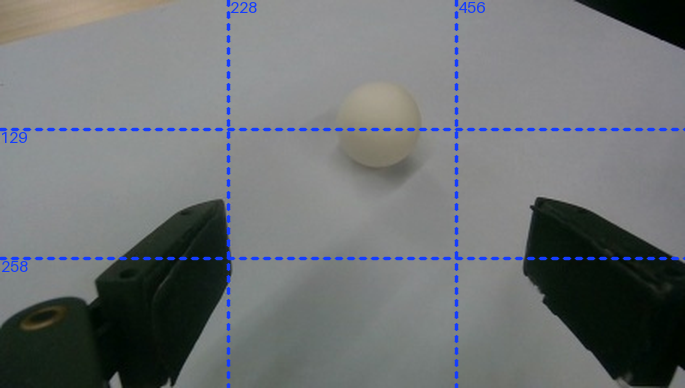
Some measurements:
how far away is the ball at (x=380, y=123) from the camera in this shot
6.0 inches
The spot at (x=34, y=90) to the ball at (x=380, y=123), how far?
7.2 inches
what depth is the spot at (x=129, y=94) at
7.5 inches
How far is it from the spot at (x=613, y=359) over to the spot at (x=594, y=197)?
6.0 inches
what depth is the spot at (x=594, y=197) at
7.3 inches
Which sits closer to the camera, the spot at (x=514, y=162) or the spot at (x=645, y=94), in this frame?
the spot at (x=514, y=162)
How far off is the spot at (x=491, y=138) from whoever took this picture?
8.0 inches
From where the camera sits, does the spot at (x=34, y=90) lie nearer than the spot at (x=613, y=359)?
nope
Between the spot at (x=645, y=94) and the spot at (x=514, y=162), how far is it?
5.6 inches
